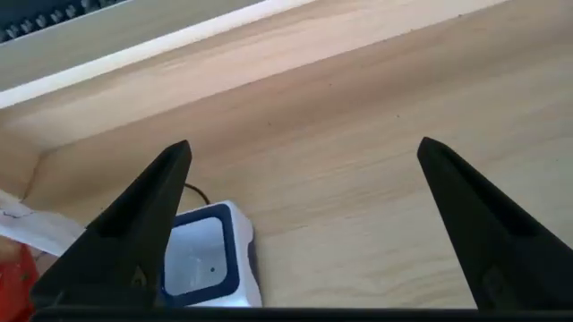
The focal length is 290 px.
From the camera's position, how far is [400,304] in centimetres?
29.2

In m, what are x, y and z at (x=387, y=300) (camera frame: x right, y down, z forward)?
(0.105, 0.143, 0.296)

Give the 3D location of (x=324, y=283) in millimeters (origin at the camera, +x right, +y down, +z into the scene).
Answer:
(44, 134, 318)

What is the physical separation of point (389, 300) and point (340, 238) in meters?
0.083

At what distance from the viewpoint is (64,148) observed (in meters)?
0.515

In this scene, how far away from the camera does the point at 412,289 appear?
0.983ft

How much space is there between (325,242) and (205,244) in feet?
0.458

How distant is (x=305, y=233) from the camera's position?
1.191ft

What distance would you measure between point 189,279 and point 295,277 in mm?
115

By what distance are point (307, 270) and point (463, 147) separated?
10.54 inches

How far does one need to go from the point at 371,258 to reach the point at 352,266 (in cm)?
2.3

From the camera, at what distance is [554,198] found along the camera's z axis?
337 mm

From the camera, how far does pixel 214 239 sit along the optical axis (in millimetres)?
299

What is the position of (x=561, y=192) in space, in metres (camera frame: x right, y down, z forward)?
(0.326, 0.037, 0.339)

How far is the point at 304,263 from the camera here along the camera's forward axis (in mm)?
338

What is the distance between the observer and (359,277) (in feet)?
1.038

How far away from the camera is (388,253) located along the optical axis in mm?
328

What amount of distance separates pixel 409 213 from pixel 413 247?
44 mm
